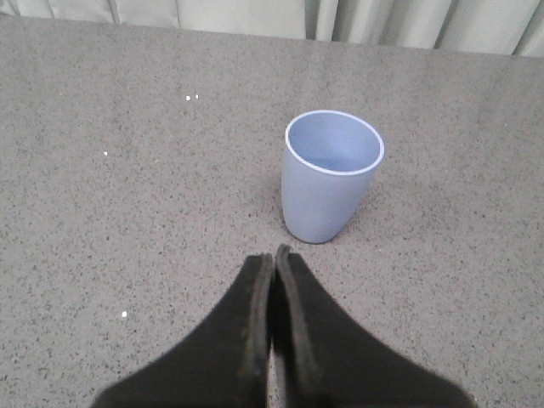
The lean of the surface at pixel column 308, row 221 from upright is 9°.
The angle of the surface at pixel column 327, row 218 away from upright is 9°.
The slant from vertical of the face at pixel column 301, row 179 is 7°.
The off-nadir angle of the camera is 42°.
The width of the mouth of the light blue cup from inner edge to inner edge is 74 millimetres.
